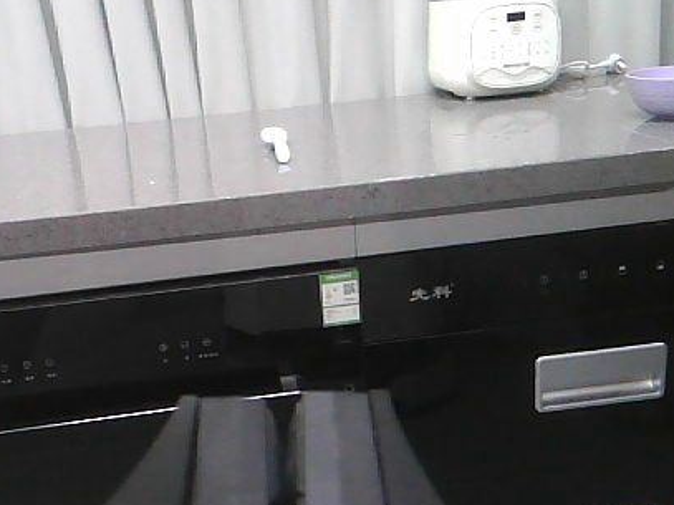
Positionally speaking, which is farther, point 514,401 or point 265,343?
point 514,401

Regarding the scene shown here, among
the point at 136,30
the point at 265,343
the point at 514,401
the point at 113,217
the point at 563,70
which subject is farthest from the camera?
the point at 563,70

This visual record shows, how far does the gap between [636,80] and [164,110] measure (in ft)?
2.60

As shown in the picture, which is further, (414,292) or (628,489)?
(628,489)

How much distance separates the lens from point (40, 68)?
4.629 ft

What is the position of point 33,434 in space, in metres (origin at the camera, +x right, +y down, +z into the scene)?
(-0.342, 0.206, 0.911)

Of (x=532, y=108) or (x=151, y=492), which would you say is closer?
(x=151, y=492)

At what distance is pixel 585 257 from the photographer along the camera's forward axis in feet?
3.23

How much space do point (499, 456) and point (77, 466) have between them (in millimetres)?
513

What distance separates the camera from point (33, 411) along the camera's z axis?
2.991 feet

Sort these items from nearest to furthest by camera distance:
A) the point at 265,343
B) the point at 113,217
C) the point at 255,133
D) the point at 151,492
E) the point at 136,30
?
the point at 151,492
the point at 113,217
the point at 265,343
the point at 255,133
the point at 136,30

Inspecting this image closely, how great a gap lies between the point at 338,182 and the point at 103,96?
2.314 ft

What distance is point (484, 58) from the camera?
1334 millimetres

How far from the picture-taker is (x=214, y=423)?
10.4cm

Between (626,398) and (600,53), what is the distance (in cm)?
77.1

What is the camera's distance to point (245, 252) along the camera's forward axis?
35.72 inches

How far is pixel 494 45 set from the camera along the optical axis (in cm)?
133.0

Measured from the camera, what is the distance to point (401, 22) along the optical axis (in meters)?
1.48

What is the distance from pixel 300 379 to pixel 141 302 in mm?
207

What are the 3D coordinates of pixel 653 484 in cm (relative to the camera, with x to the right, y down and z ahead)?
(40.6, 29.9, 110.0)

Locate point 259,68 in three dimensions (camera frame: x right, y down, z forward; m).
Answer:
(-0.142, -0.336, 1.488)

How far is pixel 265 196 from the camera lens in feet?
2.91

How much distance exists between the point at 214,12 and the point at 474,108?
487 millimetres
